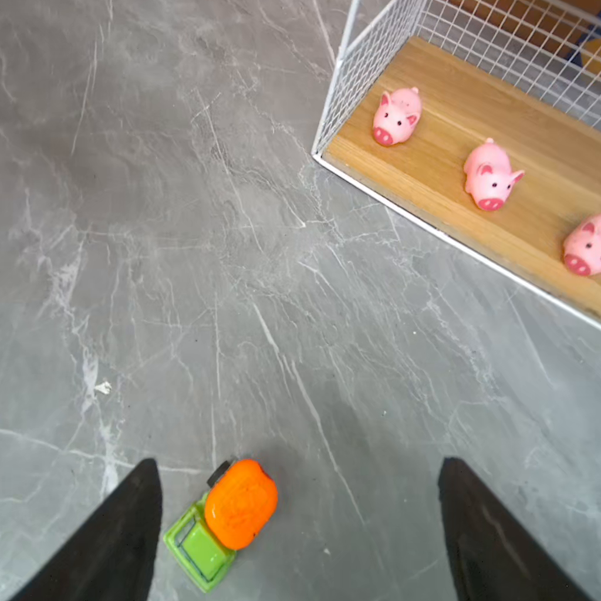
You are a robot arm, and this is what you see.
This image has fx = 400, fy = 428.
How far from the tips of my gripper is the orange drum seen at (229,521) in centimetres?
Something like 9.0 cm.
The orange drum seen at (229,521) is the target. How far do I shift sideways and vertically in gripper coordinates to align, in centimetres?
Shift 2.7 cm to the left and 7.7 cm down.
